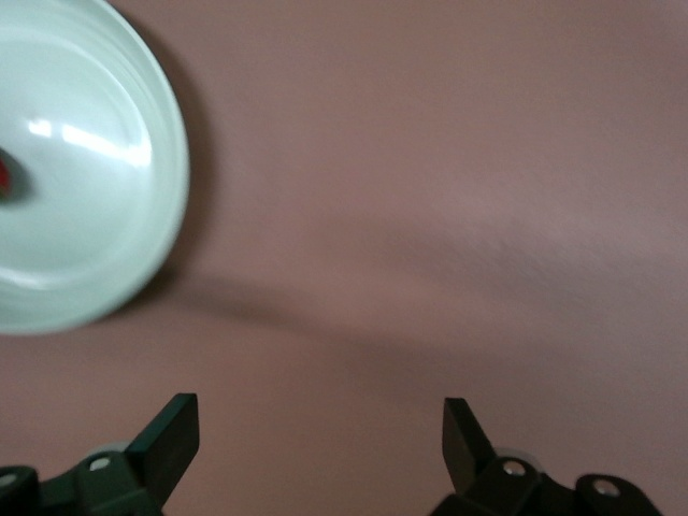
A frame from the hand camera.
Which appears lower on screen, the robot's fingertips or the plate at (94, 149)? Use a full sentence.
The robot's fingertips are lower in the picture.
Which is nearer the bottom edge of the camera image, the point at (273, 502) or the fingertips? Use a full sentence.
The point at (273, 502) is nearer the bottom of the camera image than the fingertips.
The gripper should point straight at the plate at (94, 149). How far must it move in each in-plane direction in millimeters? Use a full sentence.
Before approaching the plate at (94, 149), the arm must first move 138 mm left and 121 mm up.
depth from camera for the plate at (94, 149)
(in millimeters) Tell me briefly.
The plate at (94, 149) sits 242 mm from the camera.
